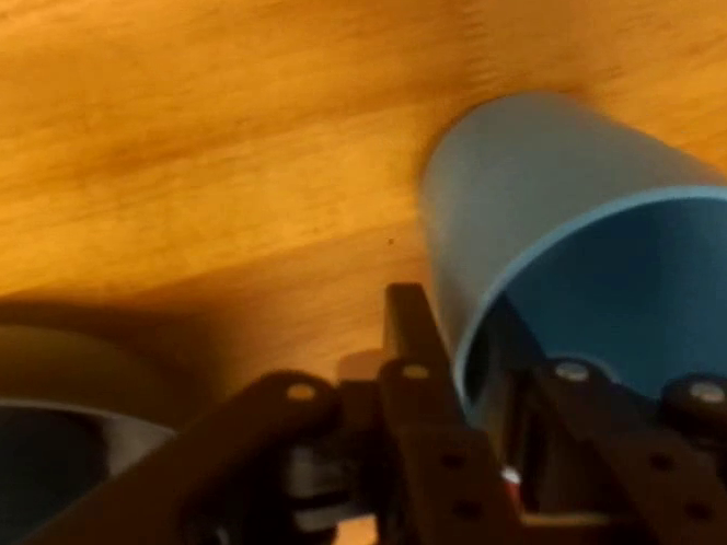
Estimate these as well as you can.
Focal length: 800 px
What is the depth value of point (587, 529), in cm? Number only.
9.8
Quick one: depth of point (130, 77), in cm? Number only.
19.3
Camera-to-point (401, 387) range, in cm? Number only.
12.5
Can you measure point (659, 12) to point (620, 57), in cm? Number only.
1.5
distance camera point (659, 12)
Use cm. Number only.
22.6
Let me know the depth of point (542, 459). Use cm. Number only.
13.0
